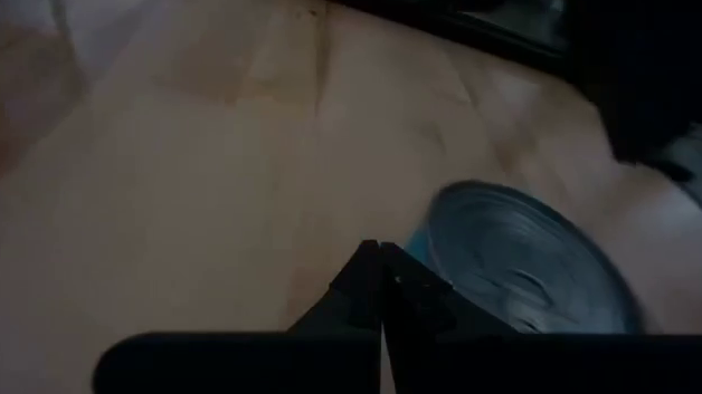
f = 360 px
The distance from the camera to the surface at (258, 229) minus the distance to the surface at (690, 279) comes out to -0.067 m.
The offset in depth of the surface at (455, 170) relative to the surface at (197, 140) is 0.050 m.
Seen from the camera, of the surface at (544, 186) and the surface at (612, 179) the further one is the surface at (612, 179).
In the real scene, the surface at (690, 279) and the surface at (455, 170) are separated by 0.156 m, point to point.
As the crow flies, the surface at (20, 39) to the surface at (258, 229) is 0.180 m.
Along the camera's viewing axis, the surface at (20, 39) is 0.197 m out.
